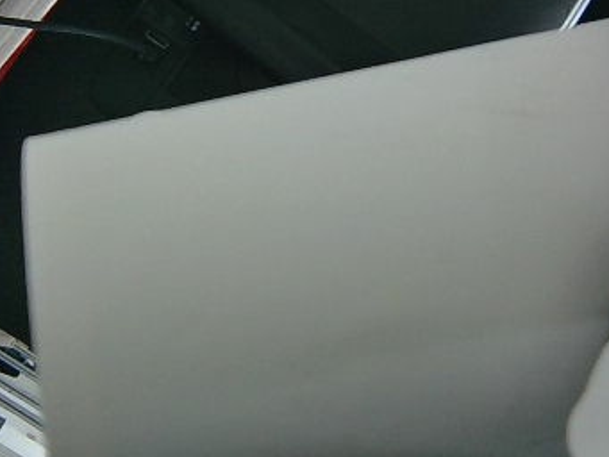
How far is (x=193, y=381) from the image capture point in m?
0.11

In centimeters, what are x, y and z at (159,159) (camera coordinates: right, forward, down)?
(-2.1, 12.2, -1.0)

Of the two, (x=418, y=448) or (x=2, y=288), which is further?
(x=2, y=288)

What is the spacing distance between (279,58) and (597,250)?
0.43 m

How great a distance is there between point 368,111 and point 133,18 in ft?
1.65

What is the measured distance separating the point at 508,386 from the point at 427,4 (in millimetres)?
543

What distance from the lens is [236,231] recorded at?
0.373 ft

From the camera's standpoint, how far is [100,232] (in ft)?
0.39

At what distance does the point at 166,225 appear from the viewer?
117 mm

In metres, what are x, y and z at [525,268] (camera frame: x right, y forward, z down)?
(0.029, 0.107, 0.005)

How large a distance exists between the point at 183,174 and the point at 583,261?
5.6 cm

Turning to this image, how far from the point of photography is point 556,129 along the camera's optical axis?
0.11 metres

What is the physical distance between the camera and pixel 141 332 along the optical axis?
113 millimetres

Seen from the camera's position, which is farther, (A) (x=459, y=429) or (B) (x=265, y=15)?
(B) (x=265, y=15)

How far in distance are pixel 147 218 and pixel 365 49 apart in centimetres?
51.1

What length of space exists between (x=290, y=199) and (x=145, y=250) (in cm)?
2.1

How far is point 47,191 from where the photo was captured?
12.4 cm

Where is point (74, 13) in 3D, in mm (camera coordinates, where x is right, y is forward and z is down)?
(-163, 583, -152)

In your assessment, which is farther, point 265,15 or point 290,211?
point 265,15

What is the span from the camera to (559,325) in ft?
0.35

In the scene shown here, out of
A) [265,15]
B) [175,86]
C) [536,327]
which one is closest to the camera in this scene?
[536,327]

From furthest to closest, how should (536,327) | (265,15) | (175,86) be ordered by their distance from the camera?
(175,86) → (265,15) → (536,327)

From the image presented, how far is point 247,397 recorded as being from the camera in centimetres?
11.2
